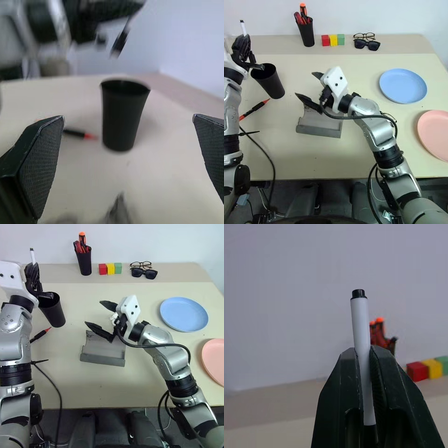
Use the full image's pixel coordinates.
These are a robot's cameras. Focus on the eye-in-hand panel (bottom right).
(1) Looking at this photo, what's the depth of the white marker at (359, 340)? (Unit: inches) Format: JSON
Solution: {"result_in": 3.6}
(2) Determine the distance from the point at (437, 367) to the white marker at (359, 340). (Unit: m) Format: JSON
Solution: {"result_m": 0.484}
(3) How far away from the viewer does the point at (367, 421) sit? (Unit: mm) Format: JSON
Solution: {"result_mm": 86}
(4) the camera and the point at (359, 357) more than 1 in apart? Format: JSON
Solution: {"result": true}
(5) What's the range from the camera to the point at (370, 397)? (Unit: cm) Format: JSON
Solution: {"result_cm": 8.8}
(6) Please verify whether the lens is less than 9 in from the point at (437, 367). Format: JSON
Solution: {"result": false}
